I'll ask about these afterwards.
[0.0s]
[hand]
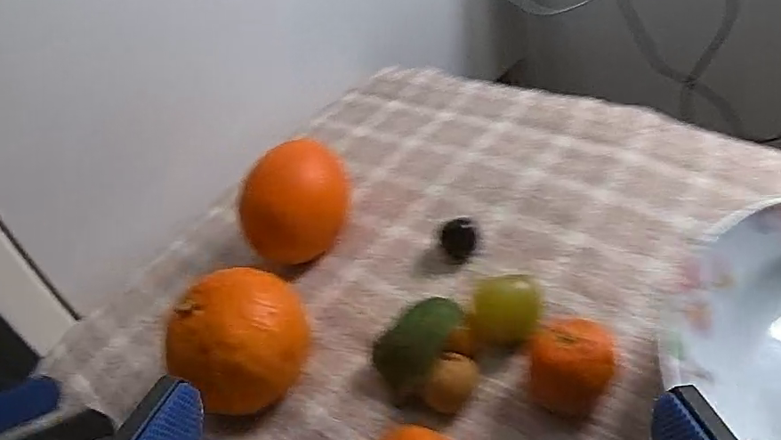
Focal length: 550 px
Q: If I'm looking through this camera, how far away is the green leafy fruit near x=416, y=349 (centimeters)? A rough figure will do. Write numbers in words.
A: Twenty-three centimetres
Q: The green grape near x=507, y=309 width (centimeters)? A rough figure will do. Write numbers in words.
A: Three centimetres
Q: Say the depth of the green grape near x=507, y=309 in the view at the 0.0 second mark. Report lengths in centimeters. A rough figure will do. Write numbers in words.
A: Twenty-four centimetres
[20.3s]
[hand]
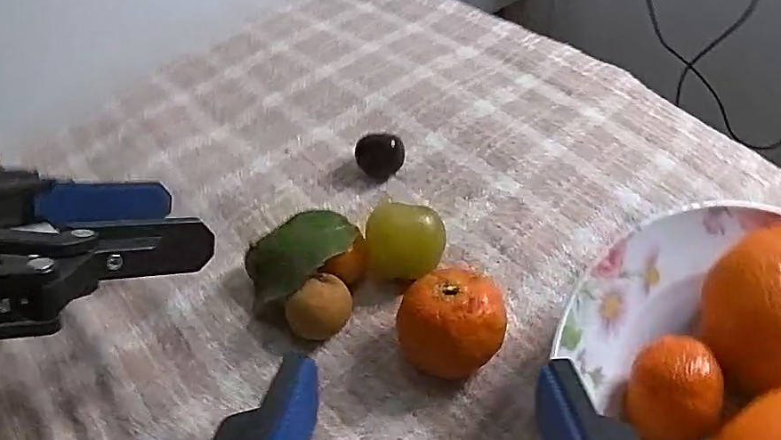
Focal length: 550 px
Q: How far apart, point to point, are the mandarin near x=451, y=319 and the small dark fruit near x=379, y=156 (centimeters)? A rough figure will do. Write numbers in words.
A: Eleven centimetres
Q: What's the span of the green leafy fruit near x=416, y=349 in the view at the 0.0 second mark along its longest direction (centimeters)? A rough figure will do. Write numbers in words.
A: Five centimetres
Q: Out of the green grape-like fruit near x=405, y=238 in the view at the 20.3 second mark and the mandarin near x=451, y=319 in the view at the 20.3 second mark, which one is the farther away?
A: The green grape-like fruit
